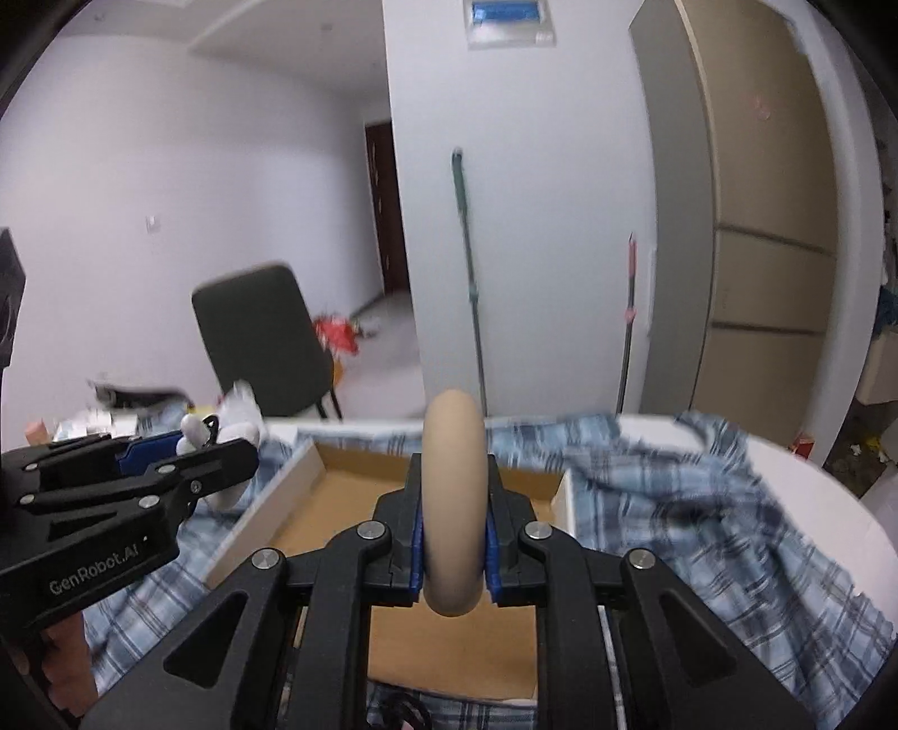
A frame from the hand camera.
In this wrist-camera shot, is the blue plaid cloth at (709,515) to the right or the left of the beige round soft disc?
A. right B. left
A
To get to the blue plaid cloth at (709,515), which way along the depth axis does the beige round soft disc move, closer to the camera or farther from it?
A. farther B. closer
A
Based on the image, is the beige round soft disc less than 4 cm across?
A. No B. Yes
B
